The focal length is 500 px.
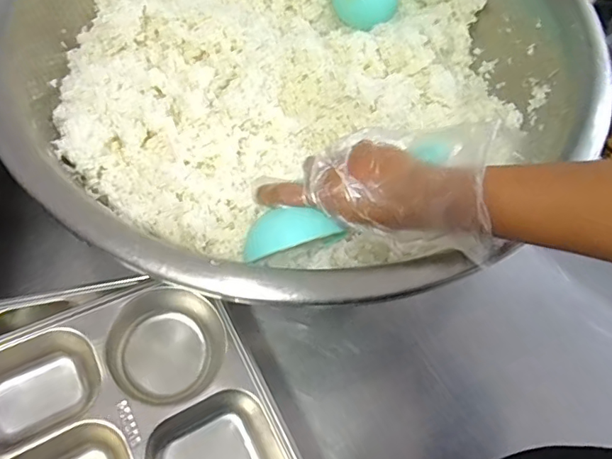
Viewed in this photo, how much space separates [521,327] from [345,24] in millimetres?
479

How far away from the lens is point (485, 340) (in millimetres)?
592

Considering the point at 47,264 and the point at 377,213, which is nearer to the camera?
the point at 377,213

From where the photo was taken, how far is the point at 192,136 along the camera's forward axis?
518 mm

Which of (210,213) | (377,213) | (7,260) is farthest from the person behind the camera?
(7,260)

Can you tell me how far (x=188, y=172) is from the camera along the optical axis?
19.96 inches

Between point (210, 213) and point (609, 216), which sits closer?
point (609, 216)

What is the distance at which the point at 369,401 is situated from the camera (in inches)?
22.17

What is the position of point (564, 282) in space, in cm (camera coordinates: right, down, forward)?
(30.5, 6.1, 61.0)

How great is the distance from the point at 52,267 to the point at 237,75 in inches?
13.78

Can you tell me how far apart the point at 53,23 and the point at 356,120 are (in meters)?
0.39

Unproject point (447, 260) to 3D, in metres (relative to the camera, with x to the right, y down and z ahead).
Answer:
(0.116, 0.024, 0.419)

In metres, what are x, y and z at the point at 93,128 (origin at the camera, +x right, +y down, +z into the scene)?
(-0.224, -0.107, 0.507)

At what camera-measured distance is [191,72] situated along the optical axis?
55.9 cm

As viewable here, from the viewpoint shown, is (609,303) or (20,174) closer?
(20,174)

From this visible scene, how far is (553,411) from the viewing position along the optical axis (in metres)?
0.57

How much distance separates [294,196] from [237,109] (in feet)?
0.51

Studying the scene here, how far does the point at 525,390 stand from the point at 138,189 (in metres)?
0.47

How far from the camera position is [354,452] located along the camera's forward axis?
53.7 centimetres

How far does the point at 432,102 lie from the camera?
60.8 centimetres

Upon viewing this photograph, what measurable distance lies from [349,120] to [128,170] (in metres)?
0.26

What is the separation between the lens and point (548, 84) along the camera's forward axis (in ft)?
1.87

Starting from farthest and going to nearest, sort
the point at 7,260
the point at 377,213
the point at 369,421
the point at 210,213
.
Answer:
the point at 7,260 > the point at 369,421 > the point at 210,213 > the point at 377,213
